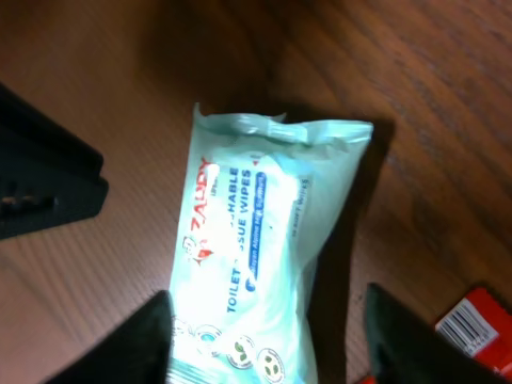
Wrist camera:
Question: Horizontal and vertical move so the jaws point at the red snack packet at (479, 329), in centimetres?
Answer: Right: 8.4 centimeters, down: 3.2 centimeters

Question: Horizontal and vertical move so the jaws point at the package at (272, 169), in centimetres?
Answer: Right: 0.4 centimeters, up: 2.6 centimeters

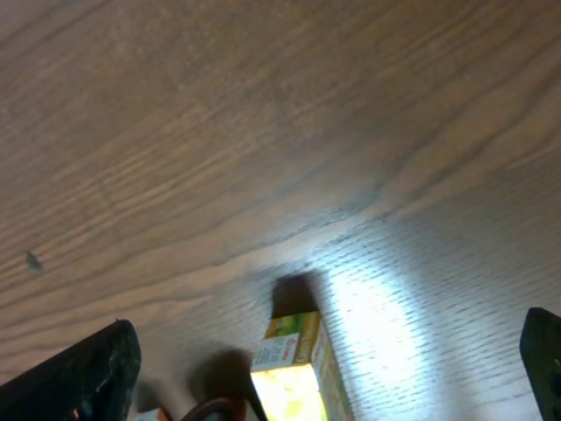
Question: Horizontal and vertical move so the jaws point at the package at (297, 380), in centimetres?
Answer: Left: 1.4 centimeters, down: 11.2 centimeters

